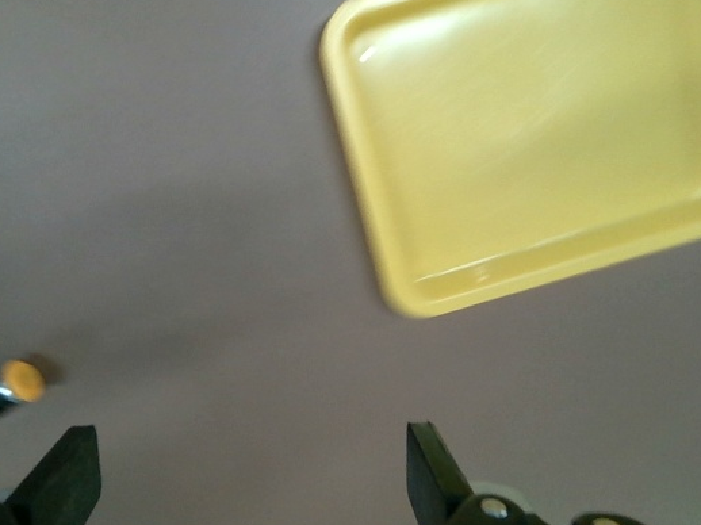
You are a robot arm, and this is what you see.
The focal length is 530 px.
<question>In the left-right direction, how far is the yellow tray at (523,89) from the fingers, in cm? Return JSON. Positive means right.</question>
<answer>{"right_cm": 21}</answer>
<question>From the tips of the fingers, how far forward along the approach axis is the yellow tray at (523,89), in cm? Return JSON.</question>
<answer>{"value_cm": 29}</answer>
